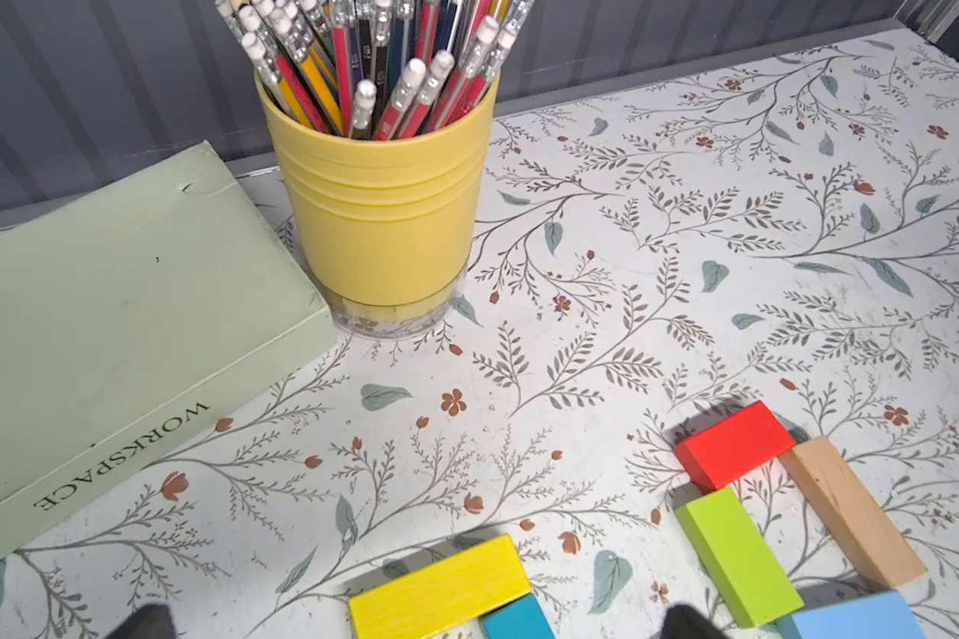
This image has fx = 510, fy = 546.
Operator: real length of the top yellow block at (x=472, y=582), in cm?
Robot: around 8.9 cm
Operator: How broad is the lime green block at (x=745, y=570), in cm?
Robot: About 3.3 cm, judging by the image.
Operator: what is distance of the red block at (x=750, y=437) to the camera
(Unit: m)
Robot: Roughly 0.298 m from the viewpoint.
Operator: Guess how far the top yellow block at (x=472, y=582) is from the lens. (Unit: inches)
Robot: 10.2 in or so.
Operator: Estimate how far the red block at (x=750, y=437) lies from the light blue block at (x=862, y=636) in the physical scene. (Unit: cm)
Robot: Roughly 9.8 cm.
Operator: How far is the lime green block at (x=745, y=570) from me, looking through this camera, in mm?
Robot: 262 mm.
